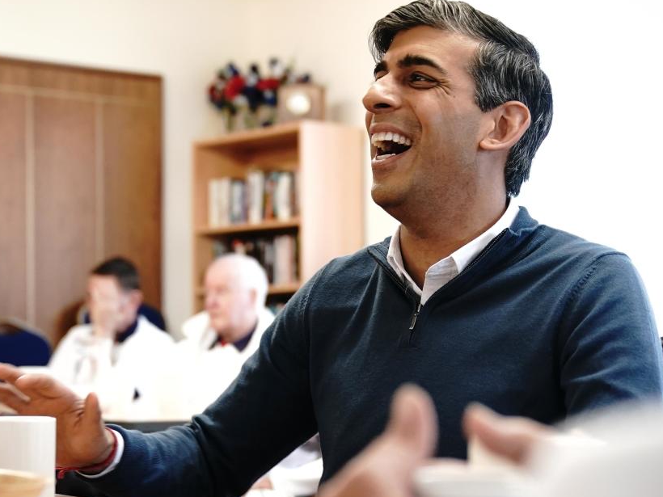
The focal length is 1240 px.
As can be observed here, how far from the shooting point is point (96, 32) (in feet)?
24.2

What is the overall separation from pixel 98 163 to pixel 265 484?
13.7 ft

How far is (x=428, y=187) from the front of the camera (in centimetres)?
207

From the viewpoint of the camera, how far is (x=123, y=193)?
7549 millimetres

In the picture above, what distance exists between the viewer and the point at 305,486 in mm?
3619

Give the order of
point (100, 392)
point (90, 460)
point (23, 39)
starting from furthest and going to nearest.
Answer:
1. point (23, 39)
2. point (100, 392)
3. point (90, 460)

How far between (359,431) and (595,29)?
451 cm

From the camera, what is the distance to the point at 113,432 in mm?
1718

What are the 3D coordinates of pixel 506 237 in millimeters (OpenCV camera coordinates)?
(272, -18, 1931)

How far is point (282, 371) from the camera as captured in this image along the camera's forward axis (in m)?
2.00

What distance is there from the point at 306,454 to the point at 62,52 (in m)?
4.15

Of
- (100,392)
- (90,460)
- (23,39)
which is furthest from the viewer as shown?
(23,39)

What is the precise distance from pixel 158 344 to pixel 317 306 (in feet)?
12.7

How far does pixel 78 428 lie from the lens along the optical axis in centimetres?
166

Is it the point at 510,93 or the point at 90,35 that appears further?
the point at 90,35

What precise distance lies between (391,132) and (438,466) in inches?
59.8

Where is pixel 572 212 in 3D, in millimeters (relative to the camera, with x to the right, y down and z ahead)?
(1175, -177, 6063)

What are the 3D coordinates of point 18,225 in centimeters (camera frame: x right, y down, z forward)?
(-182, -13, 713)

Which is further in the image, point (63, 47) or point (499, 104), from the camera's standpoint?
point (63, 47)

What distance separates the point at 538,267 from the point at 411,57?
1.54ft

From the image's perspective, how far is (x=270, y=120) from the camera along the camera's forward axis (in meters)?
7.43

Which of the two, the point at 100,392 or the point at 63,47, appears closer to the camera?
the point at 100,392

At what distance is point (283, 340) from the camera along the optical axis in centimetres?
204
